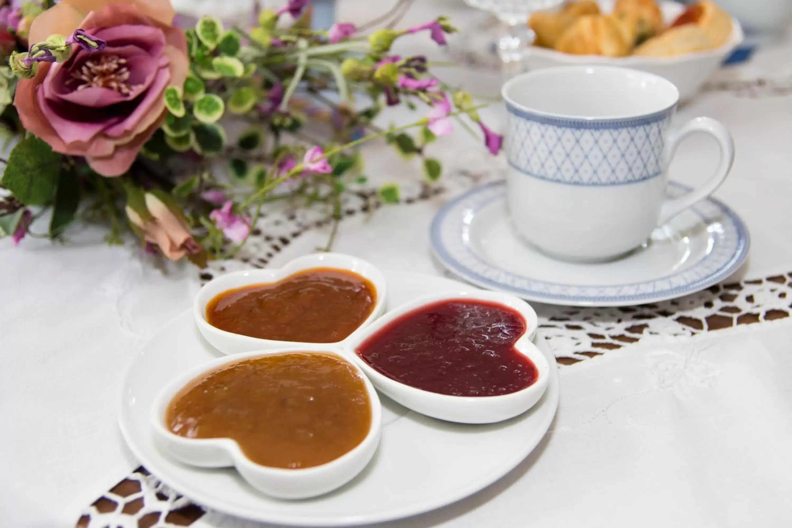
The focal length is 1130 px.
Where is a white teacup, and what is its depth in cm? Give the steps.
Position in the image: (595, 159)
Edges: (507, 181), (724, 127)
Apparent size = sqrt((724 - 507)^2 + (181 - 127)^2) = 224 px
Real size ≈ 11.0 cm
Distance = focal length * real size / apparent size = 1130 * 11.0 / 224 = 55.5 cm
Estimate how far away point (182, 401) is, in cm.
45.8
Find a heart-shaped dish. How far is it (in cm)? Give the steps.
Position in the image: (245, 465)
Edges: (152, 422), (372, 455)
Apparent size = sqrt((372 - 152)^2 + (455 - 422)^2) = 222 px
Real size ≈ 8.5 cm
Distance = focal length * real size / apparent size = 1130 * 8.5 / 222 = 43.3 cm
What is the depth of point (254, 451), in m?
0.433
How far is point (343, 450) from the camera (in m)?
0.434
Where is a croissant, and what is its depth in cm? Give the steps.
Position in the image: (675, 42)
Edges: (633, 52), (706, 36)
Apparent size = sqrt((706 - 633)^2 + (52 - 36)^2) = 75 px
Real size ≈ 4.8 cm
Distance = focal length * real size / apparent size = 1130 * 4.8 / 75 = 72.3 cm
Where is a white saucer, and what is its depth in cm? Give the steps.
Position in the image: (588, 284)
Edges: (433, 249), (744, 258)
Apparent size = sqrt((744 - 433)^2 + (258 - 249)^2) = 311 px
Real size ≈ 15.7 cm
Distance = focal length * real size / apparent size = 1130 * 15.7 / 311 = 57.0 cm
